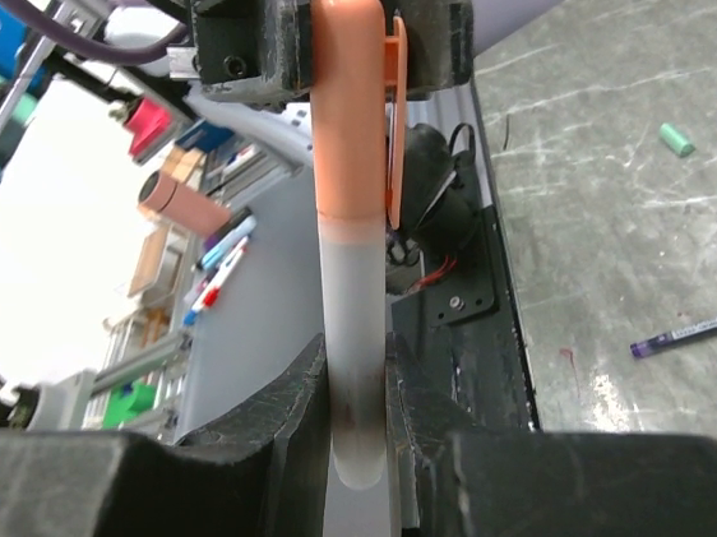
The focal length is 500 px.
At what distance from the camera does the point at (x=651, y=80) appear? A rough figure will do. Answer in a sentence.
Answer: From the lens, the point at (x=651, y=80) is about 44 centimetres away.
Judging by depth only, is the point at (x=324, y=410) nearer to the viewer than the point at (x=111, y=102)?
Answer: yes
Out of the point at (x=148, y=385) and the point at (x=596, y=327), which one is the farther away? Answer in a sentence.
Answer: Of the point at (x=148, y=385) and the point at (x=596, y=327), the one with the larger depth is the point at (x=148, y=385).
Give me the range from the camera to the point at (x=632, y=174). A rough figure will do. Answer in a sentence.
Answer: The camera sees the point at (x=632, y=174) at a depth of 41 centimetres.
